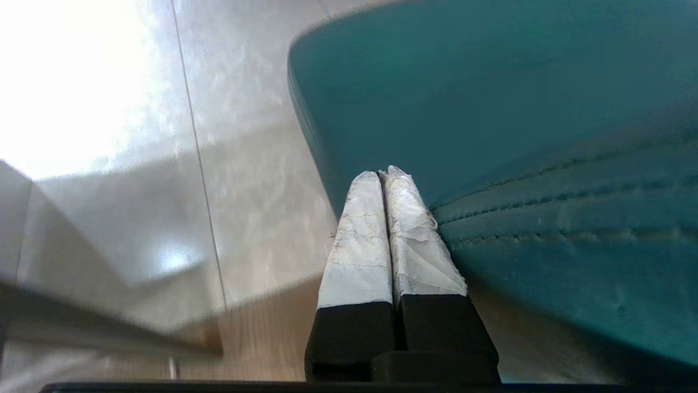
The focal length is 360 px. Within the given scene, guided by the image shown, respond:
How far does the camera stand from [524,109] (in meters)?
0.272

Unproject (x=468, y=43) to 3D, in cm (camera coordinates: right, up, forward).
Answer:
(10.4, 13.7, 30.7)

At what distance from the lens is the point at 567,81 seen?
0.931ft

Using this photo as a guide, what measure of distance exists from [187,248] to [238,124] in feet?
1.428

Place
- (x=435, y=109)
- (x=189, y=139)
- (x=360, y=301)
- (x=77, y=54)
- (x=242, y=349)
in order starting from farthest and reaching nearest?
1. (x=77, y=54)
2. (x=189, y=139)
3. (x=242, y=349)
4. (x=435, y=109)
5. (x=360, y=301)

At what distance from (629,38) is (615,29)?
1.5 cm

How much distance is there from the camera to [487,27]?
1.036 feet

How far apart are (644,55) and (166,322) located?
974 mm

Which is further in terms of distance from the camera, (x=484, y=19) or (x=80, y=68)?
(x=80, y=68)

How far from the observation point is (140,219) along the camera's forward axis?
99.7 cm

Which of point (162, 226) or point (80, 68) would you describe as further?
point (80, 68)

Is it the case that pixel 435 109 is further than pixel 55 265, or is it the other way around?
pixel 55 265

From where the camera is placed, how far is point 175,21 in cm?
147.1

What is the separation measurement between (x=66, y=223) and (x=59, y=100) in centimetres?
56.8

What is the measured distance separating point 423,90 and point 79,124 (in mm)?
1366

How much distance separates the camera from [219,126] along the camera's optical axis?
115.6 centimetres

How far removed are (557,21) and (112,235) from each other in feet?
3.632

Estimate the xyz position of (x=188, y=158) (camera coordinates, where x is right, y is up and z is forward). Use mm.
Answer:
(-499, 130, 1097)

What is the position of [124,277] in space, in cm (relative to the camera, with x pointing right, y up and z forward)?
(-58.6, -20.1, 91.1)

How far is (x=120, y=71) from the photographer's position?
4.387 feet

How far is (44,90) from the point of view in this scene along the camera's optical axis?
1.314 metres

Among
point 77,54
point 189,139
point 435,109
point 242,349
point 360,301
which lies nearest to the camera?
point 360,301

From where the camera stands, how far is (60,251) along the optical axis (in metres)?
0.964
